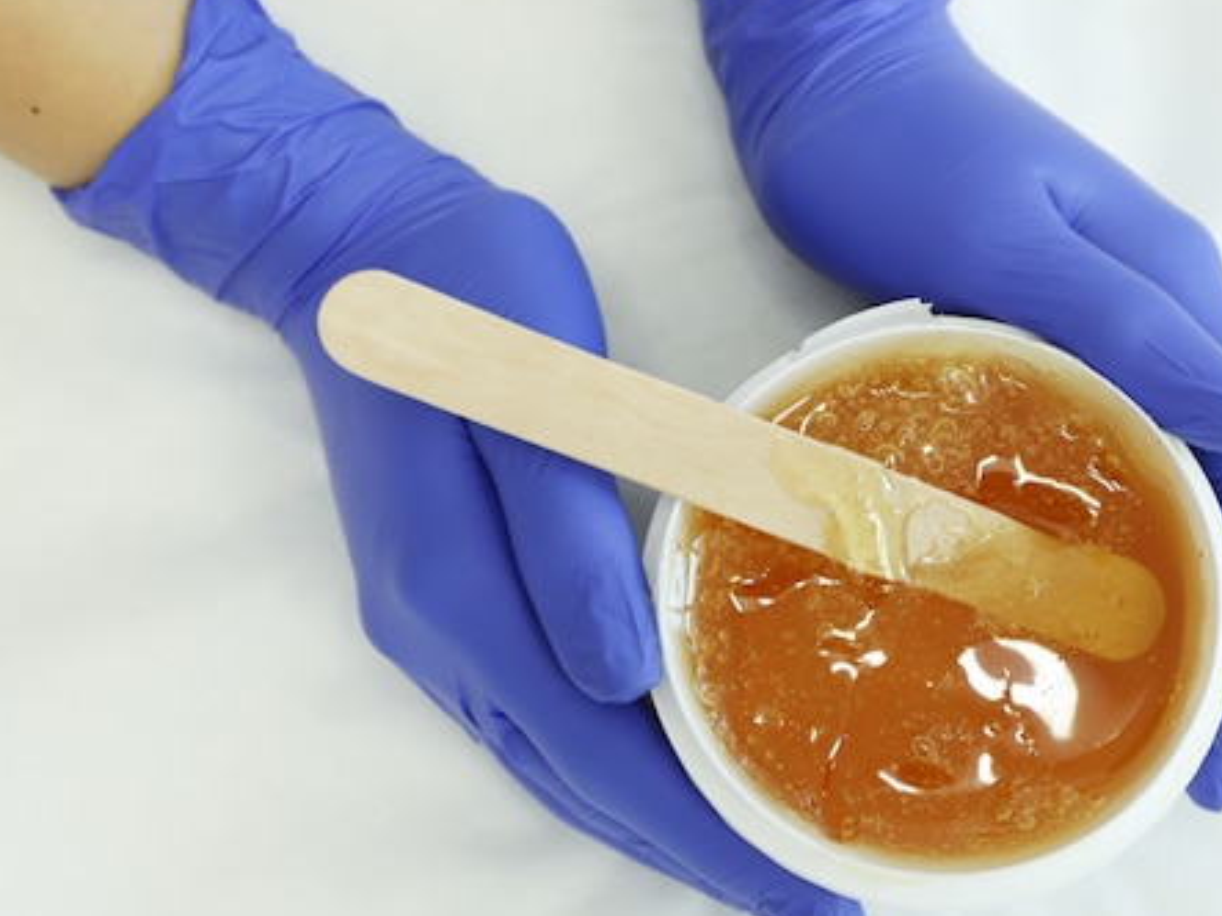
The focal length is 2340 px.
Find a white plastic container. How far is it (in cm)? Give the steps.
Location: (933, 875)
Endpoints: (773, 859), (1143, 417)
Size in the image = √((1143 - 773)² + (859 - 417)²) = 576 px
Actual size ≈ 9.8 cm
Distance = focal length · actual size / size in the image = 2340 · 9.8 / 576 = 39.8 cm
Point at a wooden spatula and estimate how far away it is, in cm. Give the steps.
Location: (732, 462)
Endpoints: (326, 304), (1154, 627)
Size in the image = √((1154 - 326)² + (627 - 304)²) = 889 px
Actual size ≈ 15.0 cm
Distance = focal length · actual size / size in the image = 2340 · 15.0 / 889 = 39.5 cm
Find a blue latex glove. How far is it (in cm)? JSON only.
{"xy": [417, 473], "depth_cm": 45.0}
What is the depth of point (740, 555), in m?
0.406
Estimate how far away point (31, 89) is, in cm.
45.8
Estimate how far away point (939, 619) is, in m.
0.400
